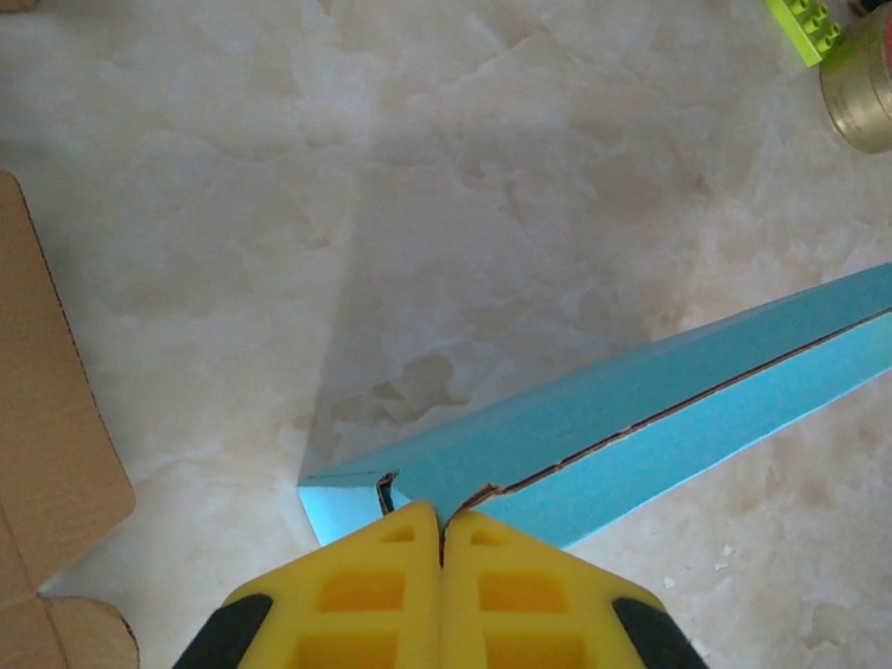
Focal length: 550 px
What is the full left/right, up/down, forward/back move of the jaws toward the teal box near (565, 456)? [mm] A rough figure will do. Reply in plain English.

Relative to the gripper's fingertips, the teal box is positioned 25 millimetres right, 1 millimetre up and 22 millimetres forward.

